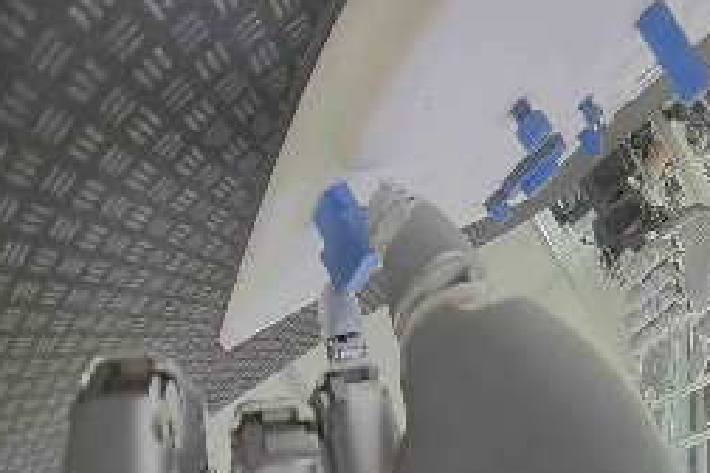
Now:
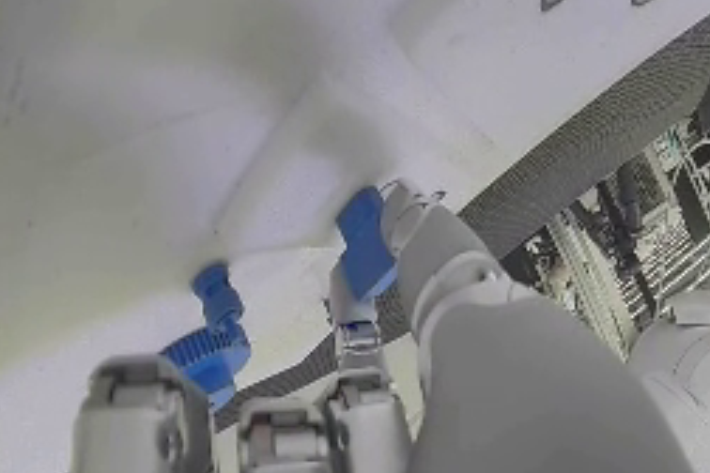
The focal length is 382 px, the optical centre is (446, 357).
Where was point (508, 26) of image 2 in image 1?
[706, 2]
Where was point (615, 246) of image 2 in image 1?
out of view
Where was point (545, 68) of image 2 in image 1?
[709, 13]
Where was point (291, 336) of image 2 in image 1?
hidden
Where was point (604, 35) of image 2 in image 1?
out of view
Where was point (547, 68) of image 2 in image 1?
out of view
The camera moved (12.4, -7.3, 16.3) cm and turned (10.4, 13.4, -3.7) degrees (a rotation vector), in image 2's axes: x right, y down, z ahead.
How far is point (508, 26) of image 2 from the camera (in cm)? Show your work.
Same point in image 1: (706, 2)
Lens distortion: too large to triangulate
Depth by eye ≈ 9.3 cm
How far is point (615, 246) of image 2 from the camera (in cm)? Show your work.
Same point in image 1: out of view, so can't triangulate
Depth by eye ≈ 69.4 cm
